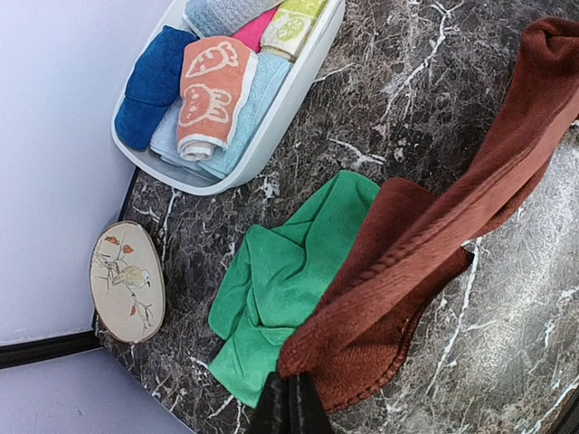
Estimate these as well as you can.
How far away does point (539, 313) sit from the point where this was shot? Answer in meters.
Looks like 0.24 m.
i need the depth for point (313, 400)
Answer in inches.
Its depth is about 3 in.
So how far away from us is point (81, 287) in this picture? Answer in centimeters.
Point (81, 287) sits about 50 cm away.
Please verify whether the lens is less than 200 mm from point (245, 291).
no
